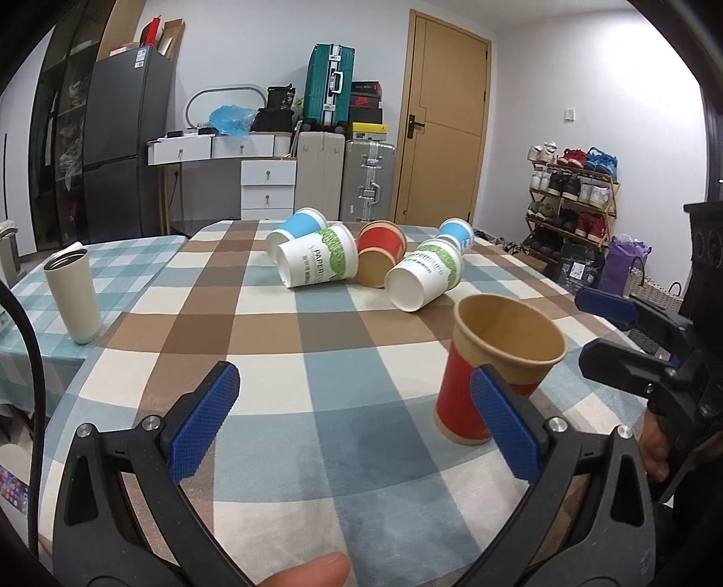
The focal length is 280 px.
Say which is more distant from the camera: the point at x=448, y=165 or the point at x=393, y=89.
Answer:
The point at x=448, y=165
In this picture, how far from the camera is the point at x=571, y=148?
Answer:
~1.59 meters
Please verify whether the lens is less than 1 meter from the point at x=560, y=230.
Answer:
No
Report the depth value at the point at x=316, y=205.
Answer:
~1.84 meters
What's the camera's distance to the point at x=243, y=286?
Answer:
~0.33 meters
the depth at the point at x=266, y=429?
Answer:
~0.16 meters
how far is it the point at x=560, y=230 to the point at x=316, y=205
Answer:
~1.76 meters
